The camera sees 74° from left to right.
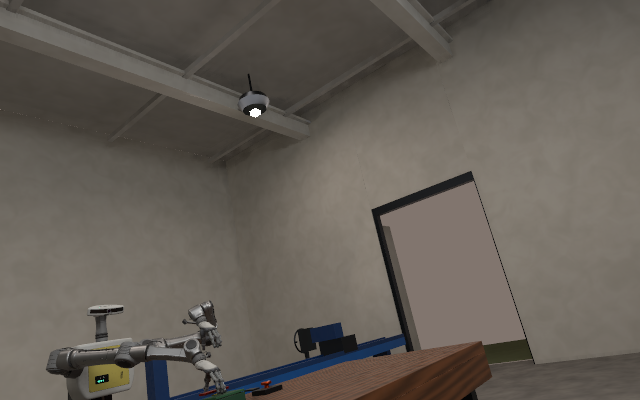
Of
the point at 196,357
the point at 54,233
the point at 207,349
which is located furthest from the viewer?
the point at 207,349

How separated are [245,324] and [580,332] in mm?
7009

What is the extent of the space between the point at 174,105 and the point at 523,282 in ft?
23.522

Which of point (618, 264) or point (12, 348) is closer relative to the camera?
point (618, 264)

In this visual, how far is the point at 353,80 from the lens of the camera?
9026mm

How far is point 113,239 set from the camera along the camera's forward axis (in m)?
8.434

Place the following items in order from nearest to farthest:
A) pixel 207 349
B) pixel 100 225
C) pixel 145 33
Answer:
pixel 145 33
pixel 100 225
pixel 207 349

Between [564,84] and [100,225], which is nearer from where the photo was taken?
[564,84]

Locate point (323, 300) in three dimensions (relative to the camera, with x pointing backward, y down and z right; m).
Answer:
(-8.997, 2.130, 0.074)

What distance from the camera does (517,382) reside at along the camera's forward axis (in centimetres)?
543.6

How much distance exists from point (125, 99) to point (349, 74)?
168.77 inches

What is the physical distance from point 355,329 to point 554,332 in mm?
3551

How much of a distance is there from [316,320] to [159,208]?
4268 mm

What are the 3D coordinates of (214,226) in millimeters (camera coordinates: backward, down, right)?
(-10537, 658, -2619)

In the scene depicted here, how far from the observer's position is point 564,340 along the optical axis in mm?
6220

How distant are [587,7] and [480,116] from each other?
2174mm

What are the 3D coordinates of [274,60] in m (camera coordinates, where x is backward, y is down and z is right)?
(-7.842, -2.577, -0.841)

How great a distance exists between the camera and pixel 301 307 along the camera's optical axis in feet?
30.662

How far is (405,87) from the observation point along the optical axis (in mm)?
8332

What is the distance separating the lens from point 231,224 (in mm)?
10996

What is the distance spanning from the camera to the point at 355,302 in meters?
8.502

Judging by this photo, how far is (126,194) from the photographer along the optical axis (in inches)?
353.75
